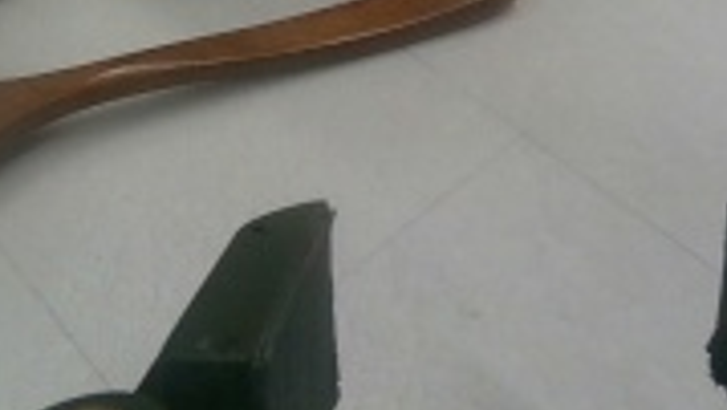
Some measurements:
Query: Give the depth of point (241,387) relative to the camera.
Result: 0.071 meters from the camera.
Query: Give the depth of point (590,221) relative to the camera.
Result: 0.167 meters from the camera.
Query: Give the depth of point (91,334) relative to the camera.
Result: 0.165 meters from the camera.
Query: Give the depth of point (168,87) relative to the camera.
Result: 0.197 meters from the camera.
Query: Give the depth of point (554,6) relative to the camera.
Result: 0.204 meters from the camera.
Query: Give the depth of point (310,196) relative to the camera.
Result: 0.178 meters from the camera.
